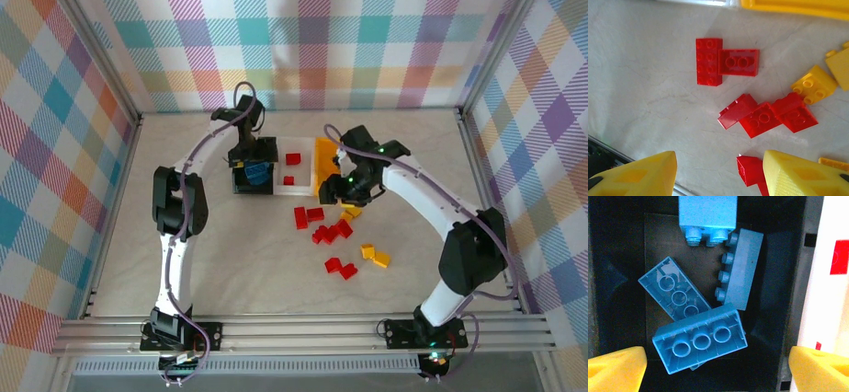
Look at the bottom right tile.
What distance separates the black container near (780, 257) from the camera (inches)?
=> 4.1 inches
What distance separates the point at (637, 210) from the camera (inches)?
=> 4.8 inches
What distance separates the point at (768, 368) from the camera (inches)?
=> 4.5 inches
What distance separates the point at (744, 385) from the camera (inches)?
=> 5.8 inches
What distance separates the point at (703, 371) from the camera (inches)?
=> 6.2 inches
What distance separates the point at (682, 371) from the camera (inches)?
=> 6.1 inches
